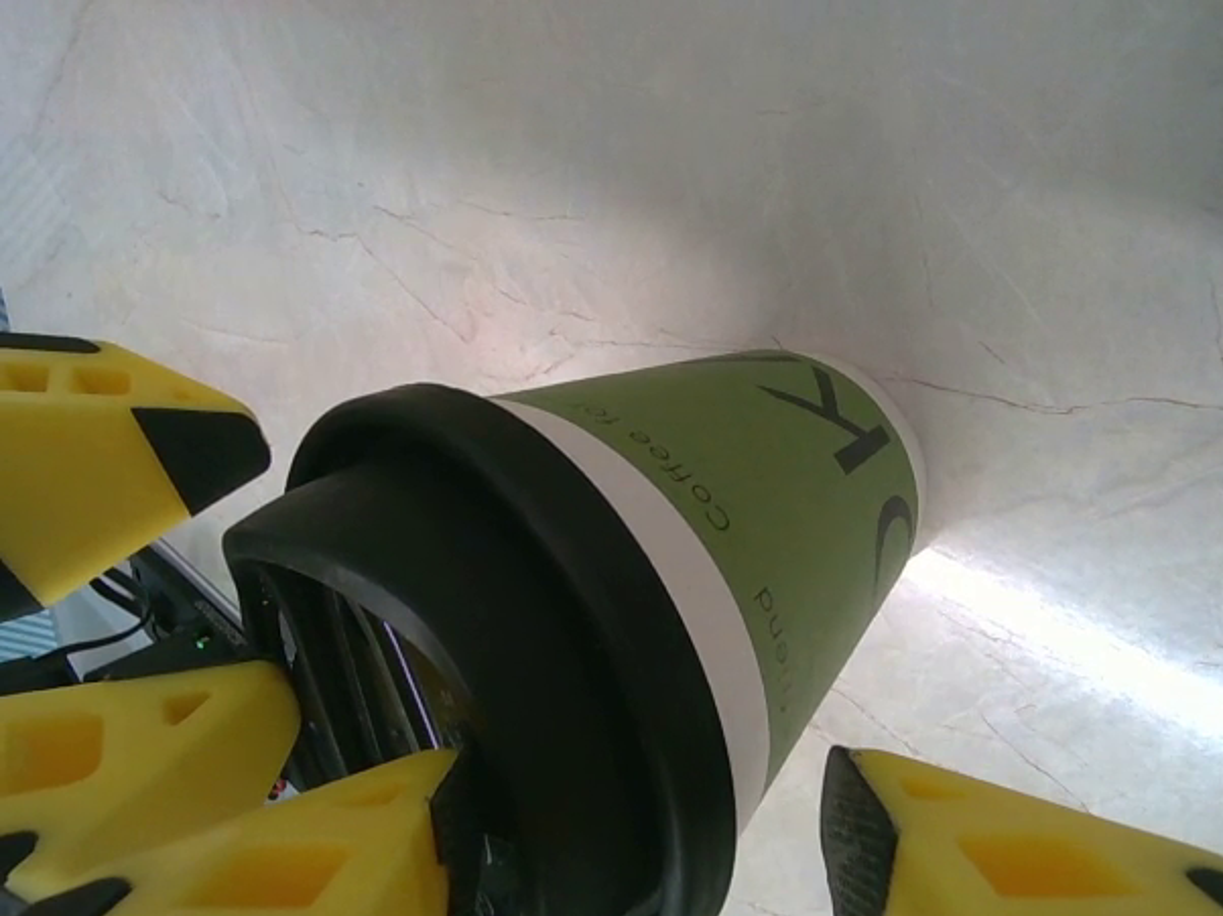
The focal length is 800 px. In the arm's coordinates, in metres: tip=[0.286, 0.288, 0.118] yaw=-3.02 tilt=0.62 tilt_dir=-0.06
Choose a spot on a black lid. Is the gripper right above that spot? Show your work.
Black lid: at (508, 630)
Spot straight below the gripper: (653, 791)
Error right in the picture ≈ -0.011 m
Error up in the picture ≈ 0.023 m
Picture right, in the arm's axes = (cos(yaw), sin(yaw)) = (cos(-3.02), sin(-3.02)) = (-0.993, -0.121)
Picture up, in the arm's axes = (-sin(yaw), cos(yaw)) = (0.121, -0.993)
Move = error right × picture right + error up × picture up = -0.011 × (-0.993, -0.121) + 0.023 × (0.121, -0.993) = (0.014, -0.022) m
New position = tip + move = (0.286, 0.288) + (0.014, -0.022) = (0.300, 0.266) m
Distance to move = √(0.014² + (-0.022)²) = 0.026 m
Lined up (within 0.02 m)? 0.026 ≥ 0.02, so no
